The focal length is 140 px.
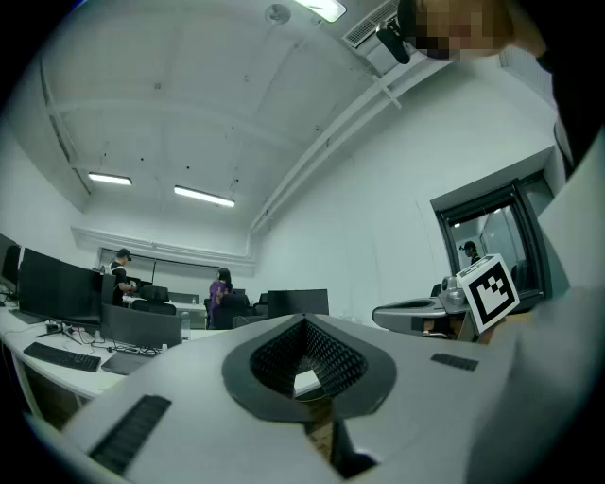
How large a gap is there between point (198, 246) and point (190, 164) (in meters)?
2.04

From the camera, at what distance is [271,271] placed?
3.13 m

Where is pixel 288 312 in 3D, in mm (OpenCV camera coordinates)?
(-93, 537, 1061)

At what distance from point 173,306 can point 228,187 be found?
2668 millimetres

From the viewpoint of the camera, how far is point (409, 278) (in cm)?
94.4

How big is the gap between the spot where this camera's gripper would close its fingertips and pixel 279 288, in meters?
2.76

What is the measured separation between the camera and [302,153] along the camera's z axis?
2166 millimetres

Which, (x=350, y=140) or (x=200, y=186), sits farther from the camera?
(x=200, y=186)

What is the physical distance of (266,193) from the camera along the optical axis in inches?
128.08

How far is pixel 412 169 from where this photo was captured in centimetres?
100.1

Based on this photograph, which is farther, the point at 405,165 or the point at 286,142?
the point at 286,142

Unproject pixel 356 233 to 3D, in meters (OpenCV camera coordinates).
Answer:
(0.599, -0.121, 1.462)

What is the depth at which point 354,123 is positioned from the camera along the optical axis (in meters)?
1.21

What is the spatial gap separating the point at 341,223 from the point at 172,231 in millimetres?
4022

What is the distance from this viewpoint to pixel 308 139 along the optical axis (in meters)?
2.03

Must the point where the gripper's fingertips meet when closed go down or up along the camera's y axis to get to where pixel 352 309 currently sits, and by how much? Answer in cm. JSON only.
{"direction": "down", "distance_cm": 61.3}

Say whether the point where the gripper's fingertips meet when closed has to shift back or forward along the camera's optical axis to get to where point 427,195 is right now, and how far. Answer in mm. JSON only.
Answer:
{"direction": "forward", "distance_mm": 779}

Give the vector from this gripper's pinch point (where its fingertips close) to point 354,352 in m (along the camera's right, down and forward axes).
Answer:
(0.021, 0.004, -0.047)

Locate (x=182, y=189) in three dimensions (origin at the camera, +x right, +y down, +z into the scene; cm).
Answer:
(-210.3, -98.2, 204.1)

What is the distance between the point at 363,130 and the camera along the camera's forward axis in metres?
1.51

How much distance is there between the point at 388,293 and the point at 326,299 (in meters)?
0.56

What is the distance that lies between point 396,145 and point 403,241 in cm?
100.9

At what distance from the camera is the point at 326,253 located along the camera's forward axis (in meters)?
1.80

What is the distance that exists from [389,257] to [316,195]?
1.51 metres

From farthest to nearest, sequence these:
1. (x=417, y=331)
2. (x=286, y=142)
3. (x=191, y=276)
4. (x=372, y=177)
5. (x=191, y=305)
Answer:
1. (x=191, y=276)
2. (x=191, y=305)
3. (x=286, y=142)
4. (x=372, y=177)
5. (x=417, y=331)

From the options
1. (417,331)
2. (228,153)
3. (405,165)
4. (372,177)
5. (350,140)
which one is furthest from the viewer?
(228,153)
